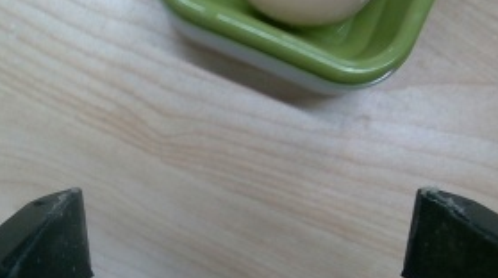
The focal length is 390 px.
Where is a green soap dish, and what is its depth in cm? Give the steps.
Pixel: (341, 57)
Opposite edges: (186, 37), (416, 37)
Size in pixels = 416 - 186 = 230 px
Physical size ~ 7.7 cm
Distance from the camera = focal length * physical size / size in pixels = 390 * 7.7 / 230 = 13.1 cm
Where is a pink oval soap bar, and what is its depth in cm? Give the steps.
Pixel: (300, 4)
Opposite edges: (252, 4), (365, 4)
Size in pixels = 365 - 252 = 113 px
Physical size ~ 3.7 cm
Distance from the camera = focal length * physical size / size in pixels = 390 * 3.7 / 113 = 12.8 cm
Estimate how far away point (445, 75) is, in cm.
15.9
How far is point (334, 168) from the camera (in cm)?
16.6
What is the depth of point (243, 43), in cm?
12.6
